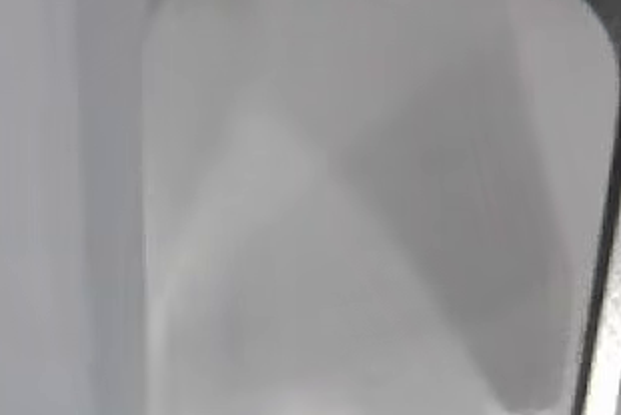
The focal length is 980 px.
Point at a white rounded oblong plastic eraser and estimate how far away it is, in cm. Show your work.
Pixel: (377, 135)
Endpoints: (148, 331), (576, 362)
Apparent span = sqrt((576 - 148)^2 + (362 - 331)^2) = 429 px
Physical span: about 6.0 cm
Distance from the camera = focal length * physical span / apparent span = 980 * 6.0 / 429 = 13.7 cm
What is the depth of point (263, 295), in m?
0.136
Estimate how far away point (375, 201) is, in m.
0.130
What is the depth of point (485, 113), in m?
0.126
